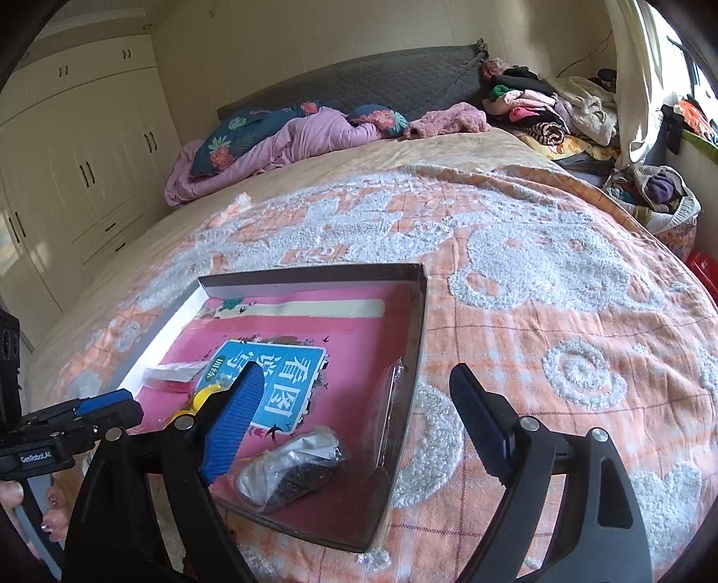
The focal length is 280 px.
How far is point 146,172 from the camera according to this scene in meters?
1.827

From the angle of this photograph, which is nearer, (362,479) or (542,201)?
(362,479)

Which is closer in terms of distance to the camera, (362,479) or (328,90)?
(362,479)

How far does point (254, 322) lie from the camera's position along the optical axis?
293 millimetres

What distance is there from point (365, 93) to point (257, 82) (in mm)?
1010

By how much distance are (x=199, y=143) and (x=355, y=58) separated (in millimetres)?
1285

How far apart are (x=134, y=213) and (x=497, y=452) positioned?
2.750 metres

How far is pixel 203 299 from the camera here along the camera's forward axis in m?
0.349

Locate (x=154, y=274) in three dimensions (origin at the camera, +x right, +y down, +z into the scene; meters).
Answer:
(-0.491, -0.049, 0.536)

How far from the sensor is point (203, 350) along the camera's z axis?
0.268 m

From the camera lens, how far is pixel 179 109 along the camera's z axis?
6.262ft

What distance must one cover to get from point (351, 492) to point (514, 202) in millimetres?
469

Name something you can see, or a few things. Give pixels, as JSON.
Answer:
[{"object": "bed", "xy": [329, 176]}]

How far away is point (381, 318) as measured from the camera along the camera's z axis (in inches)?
9.99

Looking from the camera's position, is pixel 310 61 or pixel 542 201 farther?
pixel 310 61

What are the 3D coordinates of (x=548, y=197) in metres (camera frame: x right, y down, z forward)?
(0.330, -0.167, 0.369)

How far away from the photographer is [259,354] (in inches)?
9.73

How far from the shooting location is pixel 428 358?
20.4 centimetres
